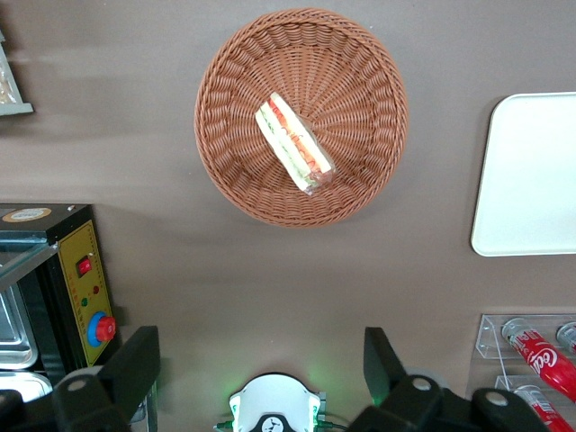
Operator: Could you estimate how far the sandwich at (296, 144) is from the camera (centimeters)?
Robot: 44.7
Operator: Camera distance of pixel (72, 323) (centimeters)?
Robot: 51.7
Operator: Is pixel (479, 84) less than 20 centimetres out from the lens?
Robot: No.
Operator: closer to camera: the basket at (234, 180) or pixel (484, 329)?
Robot: basket at (234, 180)
Operator: I need the actual distance from the basket at (234, 180) to pixel (405, 214), not the on-screen one. Measure in centimeters.
Robot: 28.7
Operator: Determine the additional camera distance of pixel (159, 405) over pixel (4, 259). Measure in centimeters.
Robot: 30.3
Operator: Pixel (479, 84) and the sandwich at (296, 144): distance (centimeters)?
Robot: 29.5
Operator: Length of the straight line joining pixel (526, 23) and pixel (72, 323) (centimeters)?
Robot: 78.0
